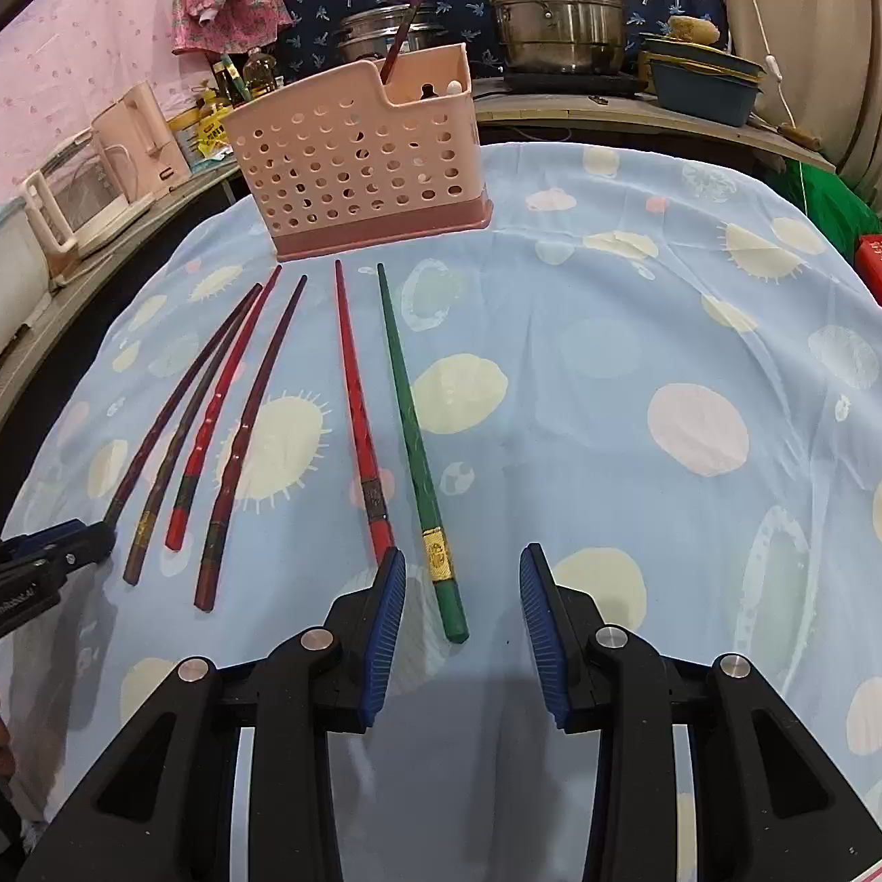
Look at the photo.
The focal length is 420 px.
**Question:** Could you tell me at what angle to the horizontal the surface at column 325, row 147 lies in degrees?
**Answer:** 89

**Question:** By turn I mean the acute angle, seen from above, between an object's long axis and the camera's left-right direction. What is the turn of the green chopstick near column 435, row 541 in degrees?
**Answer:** 79

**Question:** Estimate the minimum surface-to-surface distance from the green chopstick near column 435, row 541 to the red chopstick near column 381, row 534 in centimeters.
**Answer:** 1.1

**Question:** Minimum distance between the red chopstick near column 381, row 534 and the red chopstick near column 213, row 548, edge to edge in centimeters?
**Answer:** 1.4

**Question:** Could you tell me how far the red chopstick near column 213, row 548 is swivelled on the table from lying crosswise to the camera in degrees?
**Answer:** 75

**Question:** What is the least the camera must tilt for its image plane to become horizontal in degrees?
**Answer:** 38

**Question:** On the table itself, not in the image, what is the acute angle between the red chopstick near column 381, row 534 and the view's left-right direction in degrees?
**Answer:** 79

